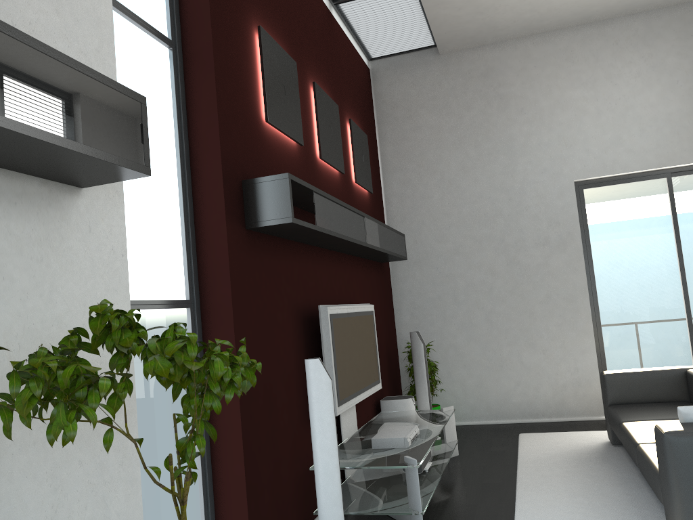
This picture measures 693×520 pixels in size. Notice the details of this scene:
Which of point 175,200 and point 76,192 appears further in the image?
point 175,200

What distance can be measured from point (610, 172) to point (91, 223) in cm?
604

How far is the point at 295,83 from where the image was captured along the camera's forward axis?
4.66m

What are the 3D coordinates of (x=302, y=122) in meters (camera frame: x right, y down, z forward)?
(-0.36, -1.11, 4.87)

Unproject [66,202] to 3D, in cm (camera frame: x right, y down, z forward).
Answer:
(-103, -21, 220)

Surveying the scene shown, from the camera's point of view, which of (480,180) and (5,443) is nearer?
(5,443)

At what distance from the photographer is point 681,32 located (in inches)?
262

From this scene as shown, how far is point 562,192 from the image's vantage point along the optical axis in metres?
6.92

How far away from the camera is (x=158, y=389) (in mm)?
2965

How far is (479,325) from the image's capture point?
7.10m

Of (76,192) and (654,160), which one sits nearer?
(76,192)

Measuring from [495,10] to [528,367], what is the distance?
13.1 feet

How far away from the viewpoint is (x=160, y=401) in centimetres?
296

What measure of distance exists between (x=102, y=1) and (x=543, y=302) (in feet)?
18.7

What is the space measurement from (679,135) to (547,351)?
2.79 meters

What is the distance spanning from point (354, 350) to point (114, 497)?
2.78 metres

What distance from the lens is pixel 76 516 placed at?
81.6 inches

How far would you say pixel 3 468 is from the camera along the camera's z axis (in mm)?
1815

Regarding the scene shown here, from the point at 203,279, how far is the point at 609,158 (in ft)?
17.2

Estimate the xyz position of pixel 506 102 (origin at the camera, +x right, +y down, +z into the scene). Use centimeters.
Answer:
(191, -188, 717)

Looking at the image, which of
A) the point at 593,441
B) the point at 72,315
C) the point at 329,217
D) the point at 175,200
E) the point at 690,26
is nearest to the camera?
the point at 72,315

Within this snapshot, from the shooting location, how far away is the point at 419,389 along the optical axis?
20.8ft

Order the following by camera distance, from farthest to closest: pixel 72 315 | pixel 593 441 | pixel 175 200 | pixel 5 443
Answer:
pixel 593 441, pixel 175 200, pixel 72 315, pixel 5 443
